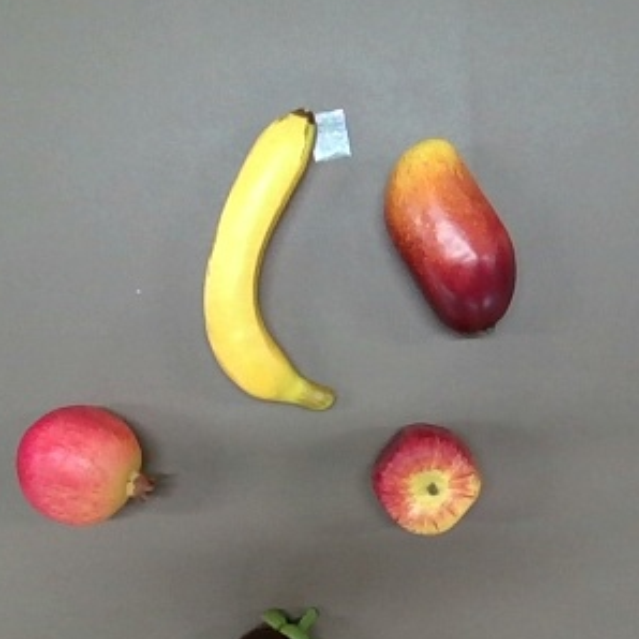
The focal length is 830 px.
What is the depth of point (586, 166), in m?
0.536
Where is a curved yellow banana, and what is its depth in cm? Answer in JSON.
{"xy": [243, 346], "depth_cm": 53.0}
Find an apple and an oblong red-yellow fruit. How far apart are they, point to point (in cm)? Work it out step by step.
Apple: pixel (425, 477), depth ≈ 51.5 cm
Oblong red-yellow fruit: pixel (449, 234), depth ≈ 49.2 cm
Gap in the image plane ≈ 14.5 cm
Depth gap = 51.5 − 49.2 = 2.3 cm
Total distance = √(gap in the image plane² + depth gap²) = √(14.5² + 2.3²) = 14.7 cm
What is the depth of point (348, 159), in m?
0.538
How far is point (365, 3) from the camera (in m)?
0.519
